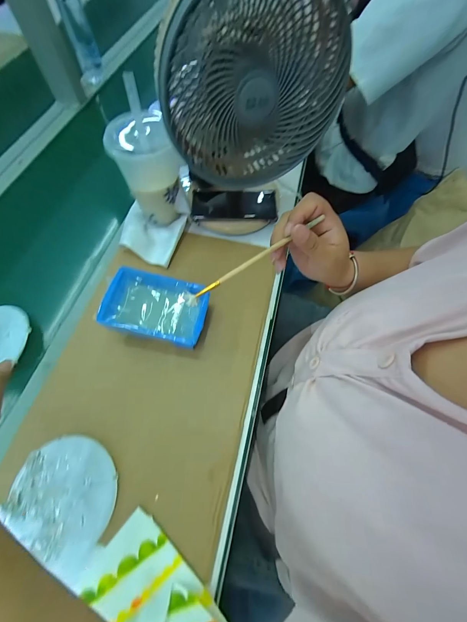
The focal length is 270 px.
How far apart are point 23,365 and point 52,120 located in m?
0.733

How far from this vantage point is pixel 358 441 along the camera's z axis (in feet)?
0.643

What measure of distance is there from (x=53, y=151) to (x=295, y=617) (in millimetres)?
991

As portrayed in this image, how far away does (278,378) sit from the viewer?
48.0 centimetres

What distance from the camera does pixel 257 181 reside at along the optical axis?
0.405 m

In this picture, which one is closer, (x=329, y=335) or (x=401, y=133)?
(x=329, y=335)

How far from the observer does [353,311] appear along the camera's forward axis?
27.4 cm

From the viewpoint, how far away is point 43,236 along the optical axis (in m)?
0.713

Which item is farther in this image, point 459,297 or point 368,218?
point 368,218

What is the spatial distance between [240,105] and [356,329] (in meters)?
0.290

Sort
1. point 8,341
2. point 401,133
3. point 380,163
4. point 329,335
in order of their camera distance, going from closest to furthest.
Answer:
point 329,335, point 8,341, point 401,133, point 380,163

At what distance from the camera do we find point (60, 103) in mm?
748

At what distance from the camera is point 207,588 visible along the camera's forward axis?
0.976 feet

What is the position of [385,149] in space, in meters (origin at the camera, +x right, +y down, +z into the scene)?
(0.389, -0.420, 0.690)

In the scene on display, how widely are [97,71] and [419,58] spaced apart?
86.2cm

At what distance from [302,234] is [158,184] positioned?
0.294m

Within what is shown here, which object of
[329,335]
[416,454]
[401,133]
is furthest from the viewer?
[401,133]

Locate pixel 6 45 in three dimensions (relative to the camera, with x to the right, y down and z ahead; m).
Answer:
(-0.942, -1.101, 1.027)

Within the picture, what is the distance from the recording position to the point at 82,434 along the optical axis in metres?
0.352

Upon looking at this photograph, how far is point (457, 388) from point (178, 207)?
47.8 cm

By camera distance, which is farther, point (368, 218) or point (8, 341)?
point (368, 218)

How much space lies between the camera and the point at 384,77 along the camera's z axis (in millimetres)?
457

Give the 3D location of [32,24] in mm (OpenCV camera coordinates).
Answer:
(-478, -679, 588)
